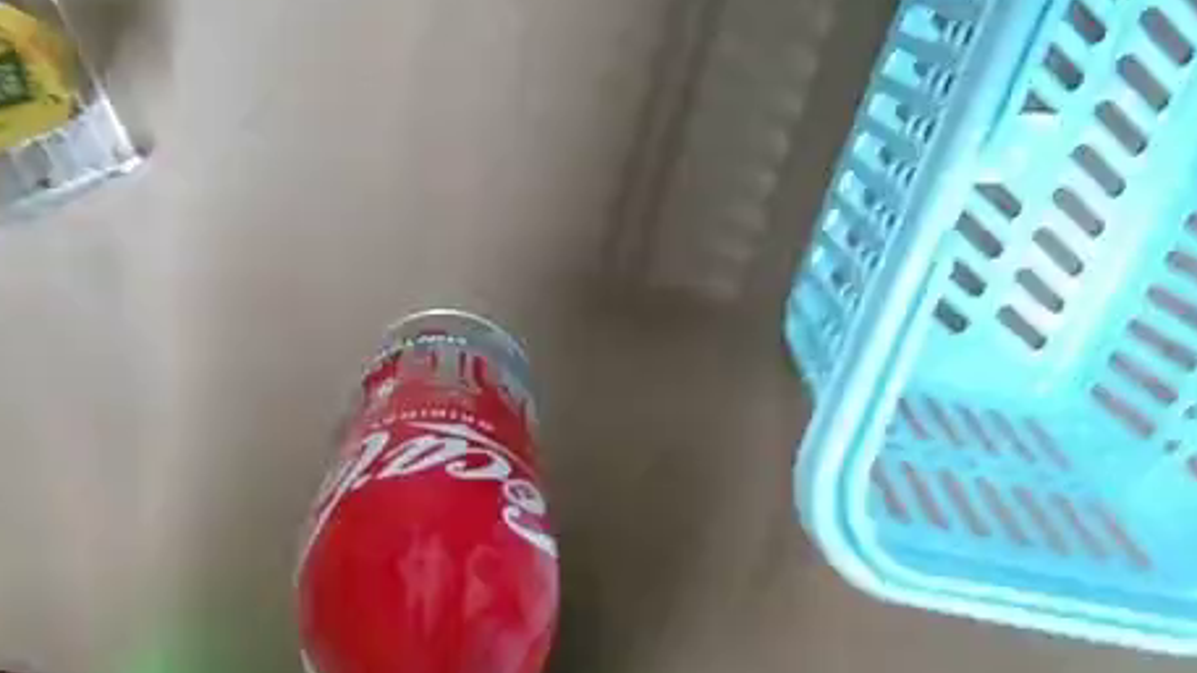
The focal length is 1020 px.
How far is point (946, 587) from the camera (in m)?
0.408
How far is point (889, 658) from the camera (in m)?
0.657
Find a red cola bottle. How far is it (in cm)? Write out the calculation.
Location: (428, 569)
Edges: (307, 655), (546, 655)
Size in the image = 546 − 307 = 239 px
Physical size ≈ 4.1 cm
Depth = focal length × physical size / size in the image = 1020 × 4.1 / 239 = 17.5 cm
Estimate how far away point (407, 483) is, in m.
0.185
